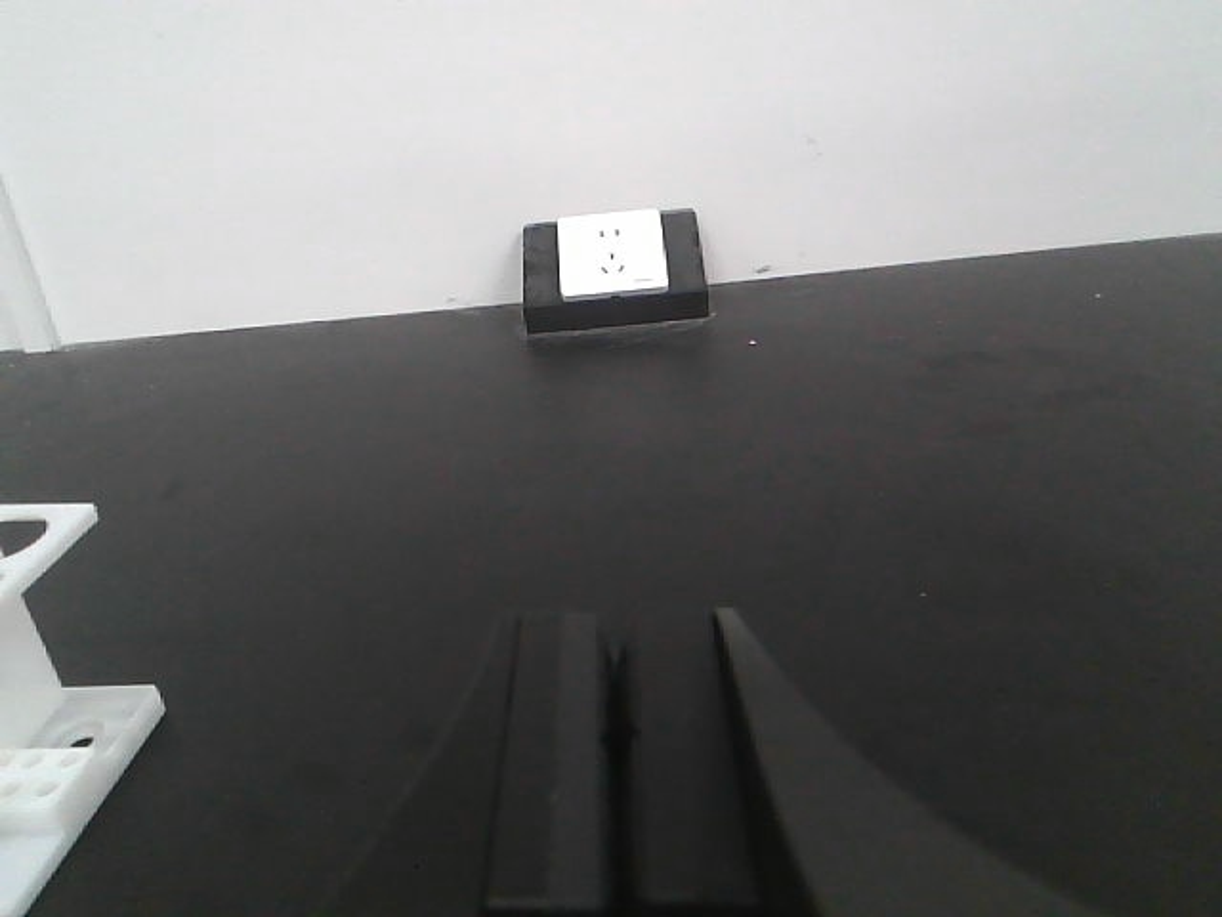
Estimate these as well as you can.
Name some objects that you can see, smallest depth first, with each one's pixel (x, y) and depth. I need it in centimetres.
- white plastic holder: [62, 749], 33.8 cm
- black white power socket: [589, 272], 74.9 cm

